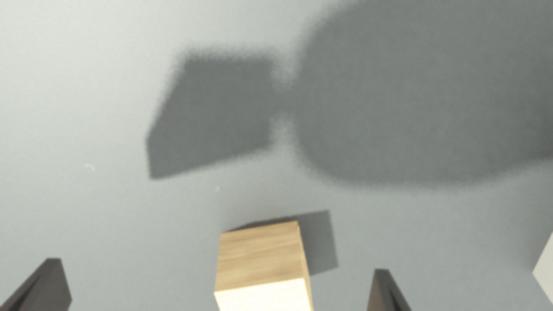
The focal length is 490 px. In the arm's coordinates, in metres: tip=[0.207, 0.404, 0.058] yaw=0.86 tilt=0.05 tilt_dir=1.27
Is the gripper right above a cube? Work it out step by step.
Cube: pixel (263, 270)
Going straight down, the gripper lands at: (228, 182)
Gap right in the image ~ 0.011 m
Gap up in the image ~ -0.017 m
Image right, in the arm's axes = (cos(yaw), sin(yaw)) = (cos(0.86), sin(0.86)) = (0.652, 0.758)
Image up, in the arm's axes = (-sin(yaw), cos(yaw)) = (-0.758, 0.652)
Move = gap right * image right + gap up * image up = 0.011 * (0.652, 0.758) + (-0.017) * (-0.758, 0.652) = (0.020, -0.003) m
Goal = tip + move = (0.207, 0.404) + (0.020, -0.003) = (0.227, 0.401) m
Length of the move = sqrt(0.020**2 + (-0.003)**2) = 0.02022 m
Lined up (within 0.02 m)? 0.02022 >= 0.02, so no
